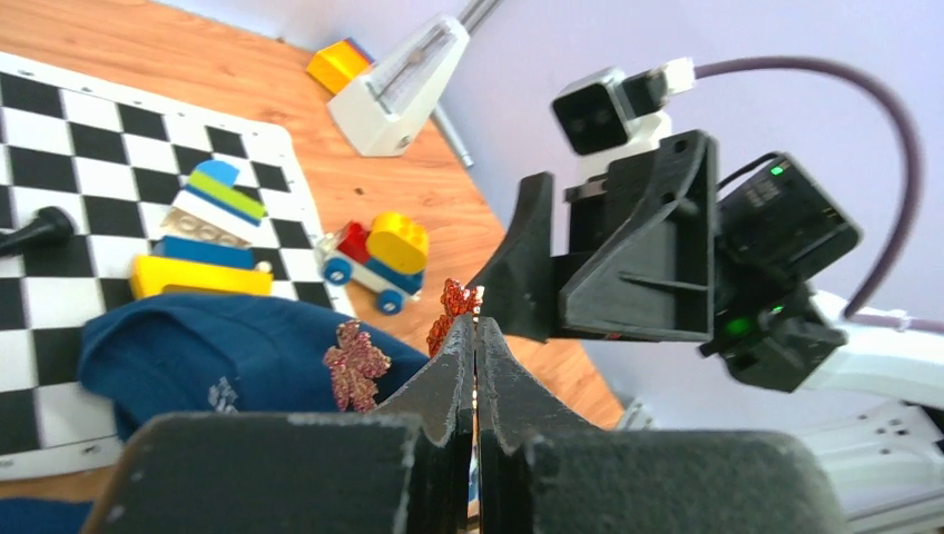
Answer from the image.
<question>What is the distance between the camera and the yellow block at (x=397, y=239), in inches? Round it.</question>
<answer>18 in</answer>
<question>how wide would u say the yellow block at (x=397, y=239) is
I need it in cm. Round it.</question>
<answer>6 cm</answer>
